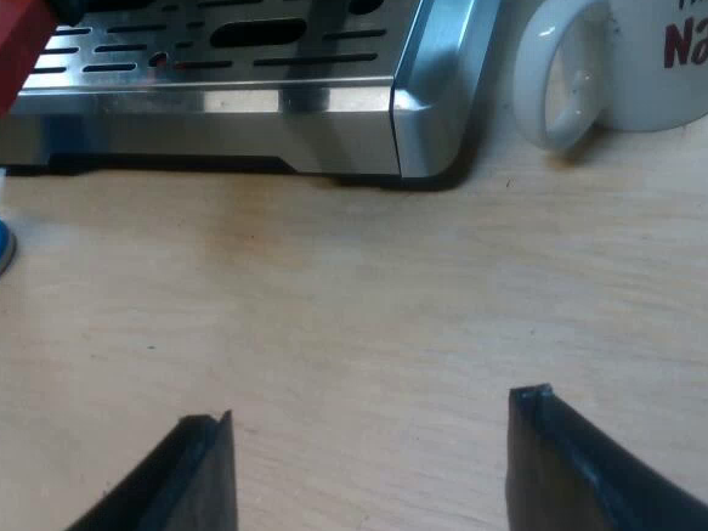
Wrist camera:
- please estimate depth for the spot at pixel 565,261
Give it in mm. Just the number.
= 326
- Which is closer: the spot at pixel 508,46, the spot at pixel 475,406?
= spot at pixel 475,406
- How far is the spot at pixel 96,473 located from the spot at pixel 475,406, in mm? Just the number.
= 176
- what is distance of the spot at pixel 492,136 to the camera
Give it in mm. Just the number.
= 380
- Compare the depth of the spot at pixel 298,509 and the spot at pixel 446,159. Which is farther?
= spot at pixel 446,159
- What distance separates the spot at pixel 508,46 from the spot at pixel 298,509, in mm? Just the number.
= 267
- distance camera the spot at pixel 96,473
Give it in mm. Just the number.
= 339
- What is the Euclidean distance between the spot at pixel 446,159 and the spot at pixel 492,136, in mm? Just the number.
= 41
